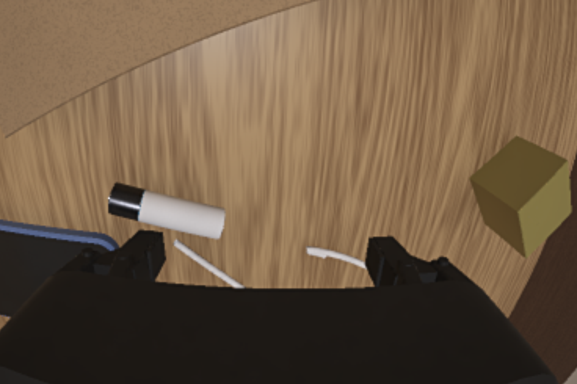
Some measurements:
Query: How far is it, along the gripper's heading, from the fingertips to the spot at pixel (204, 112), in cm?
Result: 1.2 centimeters
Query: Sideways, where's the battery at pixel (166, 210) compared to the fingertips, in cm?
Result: left 4.1 centimeters
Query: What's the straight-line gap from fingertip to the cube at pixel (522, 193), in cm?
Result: 12.9 centimeters
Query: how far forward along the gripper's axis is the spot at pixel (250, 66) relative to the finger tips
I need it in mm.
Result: 13 millimeters
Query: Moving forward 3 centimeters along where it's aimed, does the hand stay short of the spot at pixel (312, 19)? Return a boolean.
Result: false
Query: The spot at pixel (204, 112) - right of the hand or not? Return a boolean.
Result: false
